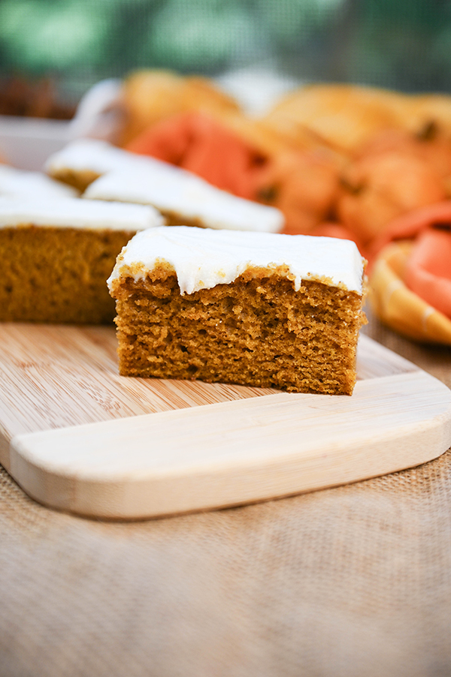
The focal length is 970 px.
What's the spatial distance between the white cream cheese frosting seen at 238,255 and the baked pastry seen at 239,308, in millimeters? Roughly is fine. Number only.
13
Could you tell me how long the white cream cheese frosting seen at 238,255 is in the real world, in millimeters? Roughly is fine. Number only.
61
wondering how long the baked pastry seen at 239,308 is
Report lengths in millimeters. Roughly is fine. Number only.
64
